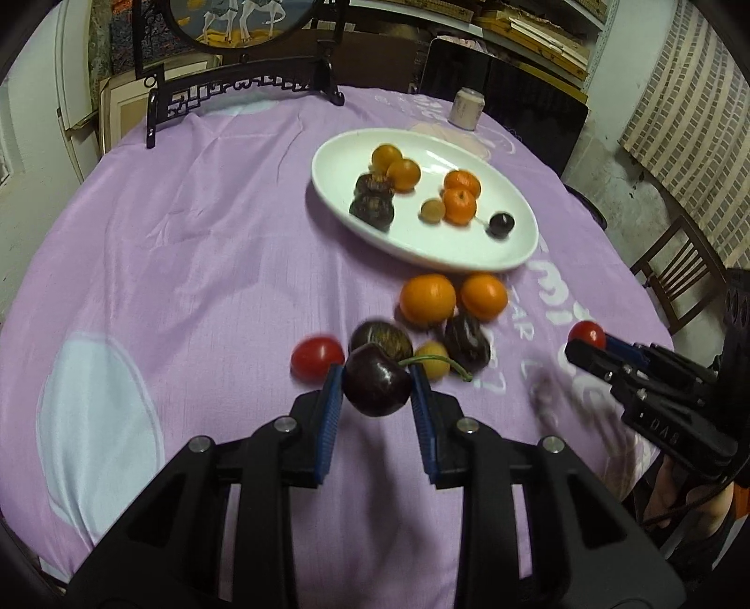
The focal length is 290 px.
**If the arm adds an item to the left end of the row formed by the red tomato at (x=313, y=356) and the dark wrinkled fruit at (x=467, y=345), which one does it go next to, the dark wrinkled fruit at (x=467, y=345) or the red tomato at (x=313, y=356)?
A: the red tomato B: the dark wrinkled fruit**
A

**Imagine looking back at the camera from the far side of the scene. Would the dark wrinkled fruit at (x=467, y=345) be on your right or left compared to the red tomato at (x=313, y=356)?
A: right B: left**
B

